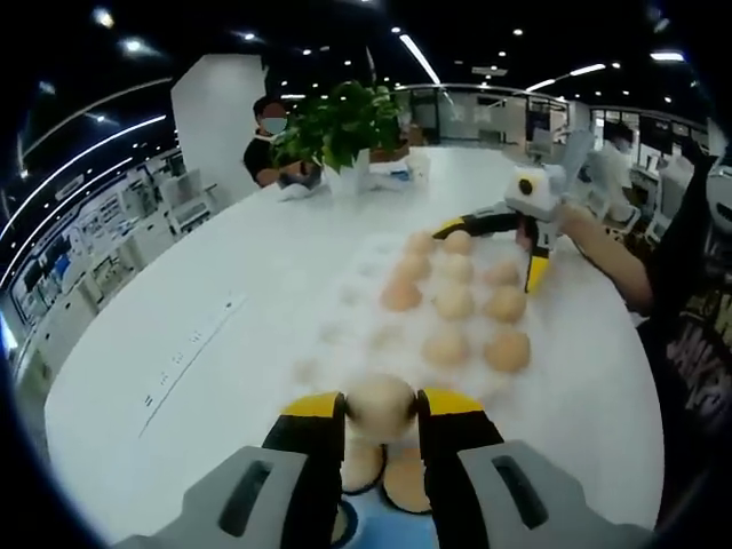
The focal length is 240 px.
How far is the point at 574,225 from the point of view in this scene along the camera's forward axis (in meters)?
0.273

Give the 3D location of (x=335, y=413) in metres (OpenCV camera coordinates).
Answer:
(-0.016, 0.054, 0.086)

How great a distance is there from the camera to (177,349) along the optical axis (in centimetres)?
25.4

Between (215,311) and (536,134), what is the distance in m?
5.631

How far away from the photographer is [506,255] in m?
0.286

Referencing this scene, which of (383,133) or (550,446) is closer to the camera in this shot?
(550,446)

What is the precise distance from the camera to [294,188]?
721mm

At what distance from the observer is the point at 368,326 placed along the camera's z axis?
222mm

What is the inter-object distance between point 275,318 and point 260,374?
0.086m

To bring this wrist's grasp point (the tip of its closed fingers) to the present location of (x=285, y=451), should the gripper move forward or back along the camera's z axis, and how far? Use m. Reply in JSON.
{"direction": "back", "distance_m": 0.068}

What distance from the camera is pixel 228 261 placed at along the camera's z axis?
45.0 centimetres

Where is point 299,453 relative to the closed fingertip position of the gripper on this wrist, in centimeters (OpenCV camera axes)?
(-2.0, 0.2, -6.8)

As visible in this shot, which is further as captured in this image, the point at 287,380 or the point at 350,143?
the point at 350,143

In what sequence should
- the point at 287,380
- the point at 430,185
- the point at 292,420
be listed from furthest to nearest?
the point at 430,185 → the point at 287,380 → the point at 292,420

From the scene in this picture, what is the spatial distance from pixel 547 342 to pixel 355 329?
20.3 centimetres

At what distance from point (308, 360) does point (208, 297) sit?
0.913 feet

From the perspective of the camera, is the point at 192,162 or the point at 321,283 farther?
the point at 192,162

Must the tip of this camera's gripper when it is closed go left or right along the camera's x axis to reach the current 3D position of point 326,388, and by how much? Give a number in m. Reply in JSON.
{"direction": "left", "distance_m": 0.036}

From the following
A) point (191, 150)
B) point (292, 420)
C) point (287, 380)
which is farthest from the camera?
point (191, 150)

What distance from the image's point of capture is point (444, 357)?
17.0 centimetres

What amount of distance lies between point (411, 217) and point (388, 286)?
0.960ft

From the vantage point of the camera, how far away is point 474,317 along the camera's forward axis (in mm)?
210

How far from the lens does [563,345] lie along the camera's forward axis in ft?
0.638

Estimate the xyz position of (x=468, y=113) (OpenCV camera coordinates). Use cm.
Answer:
(228.6, -403.9, 463.4)

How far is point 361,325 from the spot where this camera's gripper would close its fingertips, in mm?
100

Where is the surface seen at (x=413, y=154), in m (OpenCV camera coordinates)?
(0.211, -0.683, 1.211)

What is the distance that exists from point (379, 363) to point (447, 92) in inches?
253.91
